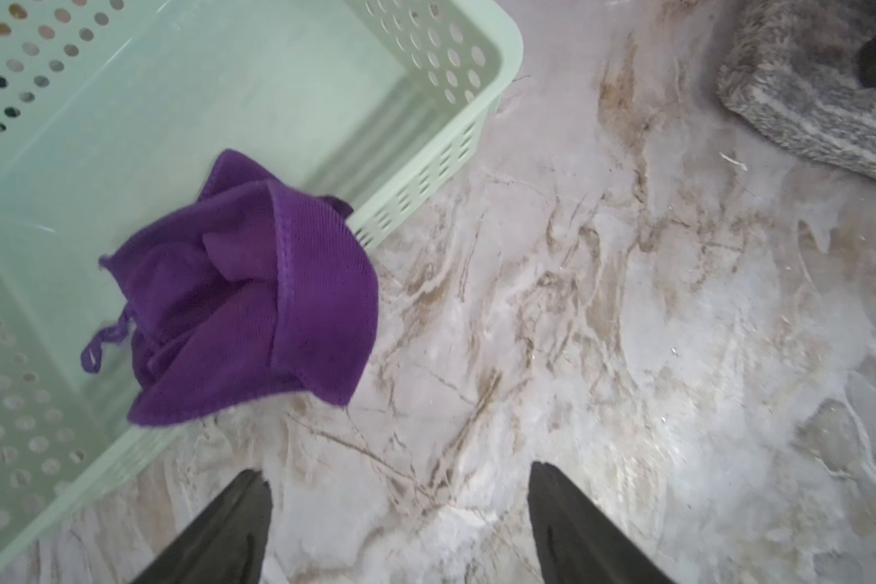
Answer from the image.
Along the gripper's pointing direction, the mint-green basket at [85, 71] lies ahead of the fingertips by 22.9 centimetres.
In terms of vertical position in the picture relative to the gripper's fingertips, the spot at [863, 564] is further down.
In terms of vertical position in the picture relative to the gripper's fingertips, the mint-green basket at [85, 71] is further up.
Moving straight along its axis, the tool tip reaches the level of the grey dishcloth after 16.8 centimetres.
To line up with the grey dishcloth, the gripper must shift right.
